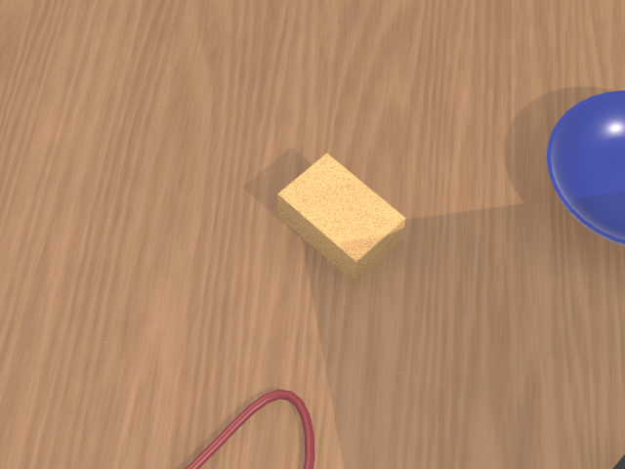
Question: Would point column 622, row 132 be more than 31 cm from the camera in this shot? Yes or no?
Answer: yes

Question: distance from camera to point column 488, row 155, in cm?
Answer: around 74.8 cm

Question: Point column 571, row 123 — depth, in cm?
Answer: around 73.4 cm

Question: Using depth, how far is point column 8, row 144 from the box at pixel column 341, row 217, in cm?
Answer: around 25.1 cm

Question: Camera distance of point column 328, row 156, in cm?
Answer: around 71.0 cm

Question: In this picture, how far from the camera is the box at pixel column 341, row 217, in cm?
Answer: around 68.6 cm

